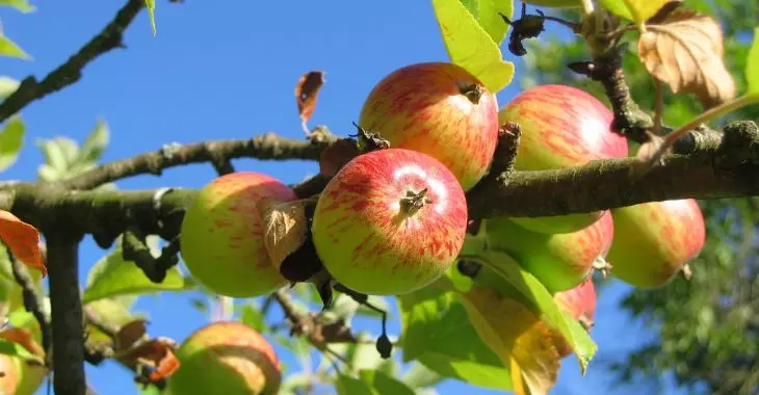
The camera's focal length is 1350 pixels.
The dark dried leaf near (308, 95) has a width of 0.4 inches.
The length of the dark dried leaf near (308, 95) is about 1.2 inches.
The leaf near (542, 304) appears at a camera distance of 23.3 inches.
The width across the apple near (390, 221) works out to 2.3 inches.
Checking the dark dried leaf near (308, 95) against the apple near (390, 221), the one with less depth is the apple.
